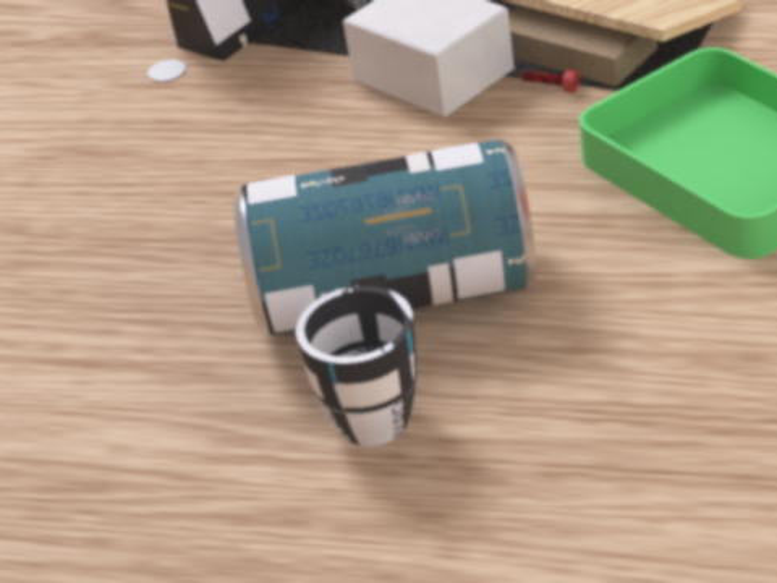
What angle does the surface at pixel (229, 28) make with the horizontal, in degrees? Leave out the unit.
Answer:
74
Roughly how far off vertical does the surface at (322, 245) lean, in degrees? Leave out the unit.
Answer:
39
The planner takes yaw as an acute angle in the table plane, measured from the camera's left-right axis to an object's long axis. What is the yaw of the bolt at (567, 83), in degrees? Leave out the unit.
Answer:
25
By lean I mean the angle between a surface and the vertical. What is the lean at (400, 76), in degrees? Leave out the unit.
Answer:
0
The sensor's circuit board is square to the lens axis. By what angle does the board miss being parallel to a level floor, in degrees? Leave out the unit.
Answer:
52
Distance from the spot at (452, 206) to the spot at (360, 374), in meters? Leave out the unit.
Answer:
0.09
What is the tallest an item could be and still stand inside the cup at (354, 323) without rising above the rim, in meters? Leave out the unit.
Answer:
0.05
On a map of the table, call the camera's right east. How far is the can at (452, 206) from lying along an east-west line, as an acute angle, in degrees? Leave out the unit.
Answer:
7
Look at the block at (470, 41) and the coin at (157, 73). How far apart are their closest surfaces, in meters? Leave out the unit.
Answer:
0.10
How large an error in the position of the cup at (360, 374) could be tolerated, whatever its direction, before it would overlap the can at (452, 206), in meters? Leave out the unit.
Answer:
0.02
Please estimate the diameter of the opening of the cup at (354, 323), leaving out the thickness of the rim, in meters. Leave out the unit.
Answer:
0.04
